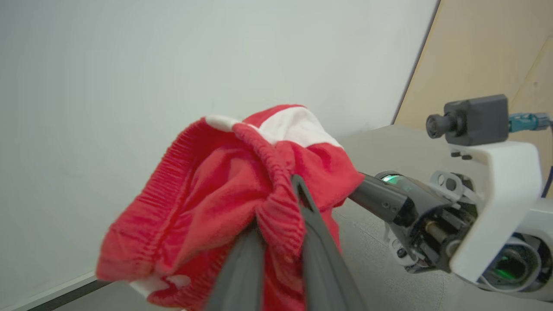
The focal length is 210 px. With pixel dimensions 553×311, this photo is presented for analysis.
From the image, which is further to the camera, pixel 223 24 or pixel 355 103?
pixel 355 103

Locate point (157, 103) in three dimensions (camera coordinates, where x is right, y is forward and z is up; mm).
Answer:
(-275, 480, 142)

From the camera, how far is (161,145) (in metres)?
0.52

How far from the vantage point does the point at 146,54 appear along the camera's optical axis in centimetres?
42.7

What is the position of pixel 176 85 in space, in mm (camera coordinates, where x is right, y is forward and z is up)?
(-237, 491, 188)

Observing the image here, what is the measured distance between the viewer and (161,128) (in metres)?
0.51

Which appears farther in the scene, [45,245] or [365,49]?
[365,49]

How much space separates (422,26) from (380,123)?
58.7 cm

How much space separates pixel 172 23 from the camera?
0.43 m

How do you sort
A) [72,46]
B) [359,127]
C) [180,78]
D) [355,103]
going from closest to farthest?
[72,46] → [180,78] → [355,103] → [359,127]

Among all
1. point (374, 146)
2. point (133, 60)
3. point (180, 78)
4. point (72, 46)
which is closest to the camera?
point (72, 46)

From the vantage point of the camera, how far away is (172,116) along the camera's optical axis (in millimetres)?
514

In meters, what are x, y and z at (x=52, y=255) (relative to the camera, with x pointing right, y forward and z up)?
(-0.514, 0.453, -0.207)

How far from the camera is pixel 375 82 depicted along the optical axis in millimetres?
1090

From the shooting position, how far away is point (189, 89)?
51.5 cm

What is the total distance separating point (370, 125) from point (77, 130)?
4.371 ft

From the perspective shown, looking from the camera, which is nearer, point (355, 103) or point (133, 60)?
point (133, 60)

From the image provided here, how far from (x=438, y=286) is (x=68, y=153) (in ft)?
2.55

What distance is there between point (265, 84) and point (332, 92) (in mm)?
372

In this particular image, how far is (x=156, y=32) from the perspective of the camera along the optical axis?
1.386 feet

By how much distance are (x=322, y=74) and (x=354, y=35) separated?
0.691 ft

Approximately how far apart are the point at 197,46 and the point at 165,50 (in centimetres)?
7.5

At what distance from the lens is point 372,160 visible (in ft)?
2.46
